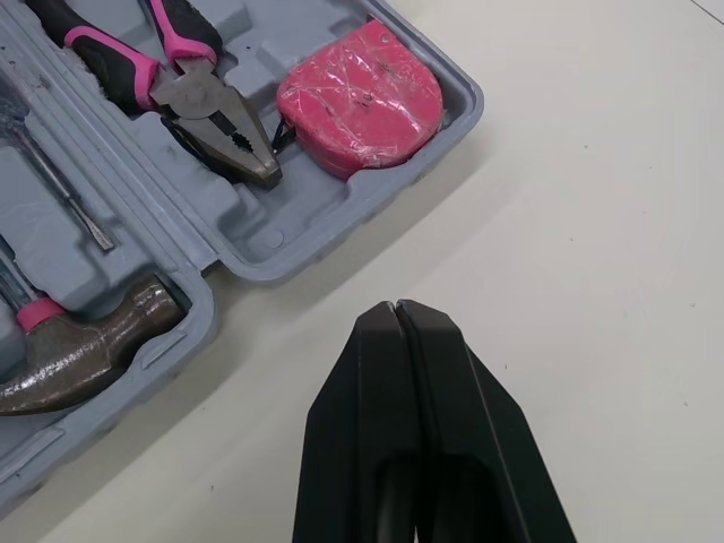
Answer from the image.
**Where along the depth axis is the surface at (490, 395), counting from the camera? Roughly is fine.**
about 3 inches

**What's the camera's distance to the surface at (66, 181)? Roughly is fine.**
about 6 inches

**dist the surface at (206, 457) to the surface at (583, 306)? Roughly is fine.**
about 6 inches

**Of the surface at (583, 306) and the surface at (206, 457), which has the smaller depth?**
the surface at (206, 457)

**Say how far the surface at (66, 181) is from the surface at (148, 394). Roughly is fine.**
about 3 inches

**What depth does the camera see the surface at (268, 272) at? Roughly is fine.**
about 6 inches

